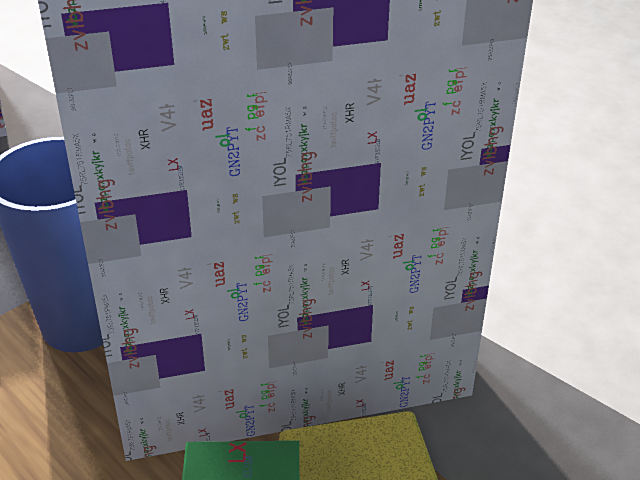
Prompt: How far are the cup at x=49, y=243 and pixel x=178, y=439 from each other?
1: 4.8 inches
2: 10.2 inches
Response: 1

Prompt: So how much further back is pixel x=582, y=158 than pixel x=178, y=439, then?
1: 166.8 inches
2: 280.8 inches
3: 99.1 inches
4: 58.9 inches
Response: 4

Prompt: I need to know which is nearer the camera, the cup at x=49, y=243 or pixel x=511, y=304.
1: pixel x=511, y=304
2: the cup at x=49, y=243
Response: 2

Prompt: How far is pixel x=205, y=338 from me, looking through this camera?
1: 13.3 inches
2: 18.6 inches
Response: 2

Prompt: How far is pixel x=511, y=304 from pixel x=582, y=158?
1: 58.2 inches
2: 33.3 inches
3: 19.1 inches
4: 101.6 inches
Response: 3

